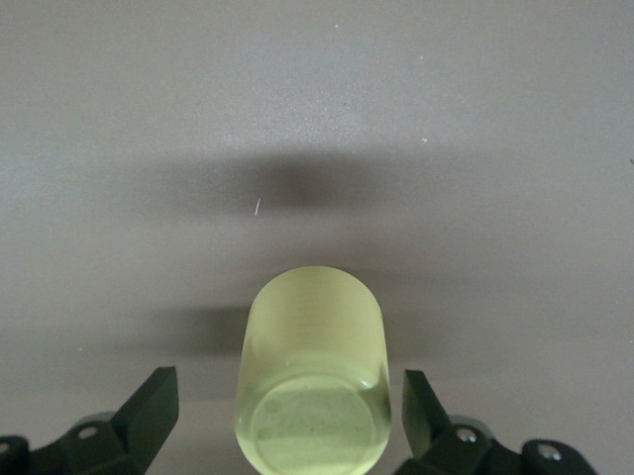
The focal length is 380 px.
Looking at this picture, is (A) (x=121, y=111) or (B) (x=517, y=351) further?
(B) (x=517, y=351)

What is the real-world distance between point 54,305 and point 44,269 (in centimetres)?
2.1

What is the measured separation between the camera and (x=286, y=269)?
20.8 cm

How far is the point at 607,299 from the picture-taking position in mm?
213

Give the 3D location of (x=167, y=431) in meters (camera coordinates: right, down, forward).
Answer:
(-0.056, 0.072, 0.141)

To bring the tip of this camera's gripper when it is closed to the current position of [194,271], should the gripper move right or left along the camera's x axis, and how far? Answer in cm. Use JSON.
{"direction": "left", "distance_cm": 5.7}

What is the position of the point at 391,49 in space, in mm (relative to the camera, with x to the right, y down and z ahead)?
(35, -93, 187)

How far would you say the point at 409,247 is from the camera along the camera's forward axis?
206 mm

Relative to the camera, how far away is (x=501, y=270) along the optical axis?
20.9cm

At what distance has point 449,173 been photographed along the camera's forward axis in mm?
199

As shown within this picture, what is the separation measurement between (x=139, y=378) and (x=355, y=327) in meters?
0.144

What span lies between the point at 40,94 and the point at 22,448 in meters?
0.166

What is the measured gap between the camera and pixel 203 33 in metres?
0.185

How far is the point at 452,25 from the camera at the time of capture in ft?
0.606

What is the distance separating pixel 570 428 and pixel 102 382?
27.9cm

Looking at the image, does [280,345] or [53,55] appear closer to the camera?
[280,345]

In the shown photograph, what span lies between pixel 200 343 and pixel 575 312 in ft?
0.697

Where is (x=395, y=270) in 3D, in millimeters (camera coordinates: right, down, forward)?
(41, 17, 209)

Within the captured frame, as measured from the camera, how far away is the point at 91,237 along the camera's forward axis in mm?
204

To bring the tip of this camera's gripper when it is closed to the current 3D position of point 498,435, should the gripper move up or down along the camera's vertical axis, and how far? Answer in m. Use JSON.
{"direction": "down", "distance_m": 0.060}

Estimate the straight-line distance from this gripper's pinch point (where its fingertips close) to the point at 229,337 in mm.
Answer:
66

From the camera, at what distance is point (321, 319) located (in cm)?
15.1

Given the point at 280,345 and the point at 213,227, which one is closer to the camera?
the point at 280,345

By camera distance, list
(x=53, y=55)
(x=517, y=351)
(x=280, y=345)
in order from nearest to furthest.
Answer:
(x=280, y=345) → (x=53, y=55) → (x=517, y=351)

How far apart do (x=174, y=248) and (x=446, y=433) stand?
0.158 metres

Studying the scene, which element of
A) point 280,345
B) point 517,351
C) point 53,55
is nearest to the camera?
point 280,345

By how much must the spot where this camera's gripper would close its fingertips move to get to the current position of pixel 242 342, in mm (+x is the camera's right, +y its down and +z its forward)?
(-33, -1, 53)
